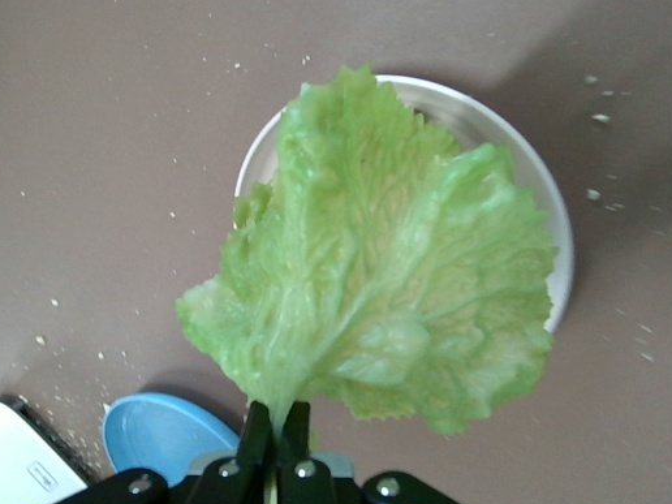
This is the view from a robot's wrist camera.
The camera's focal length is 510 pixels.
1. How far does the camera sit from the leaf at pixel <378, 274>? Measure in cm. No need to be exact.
approx. 14 centimeters
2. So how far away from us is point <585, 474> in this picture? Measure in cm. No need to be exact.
approx. 33 centimeters
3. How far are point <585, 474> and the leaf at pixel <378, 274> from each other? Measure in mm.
approx. 278 millimeters
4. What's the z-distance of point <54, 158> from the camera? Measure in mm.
approx. 403 millimeters
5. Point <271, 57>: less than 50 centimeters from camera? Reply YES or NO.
YES
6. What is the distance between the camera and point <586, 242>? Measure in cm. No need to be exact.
approx. 27 centimeters
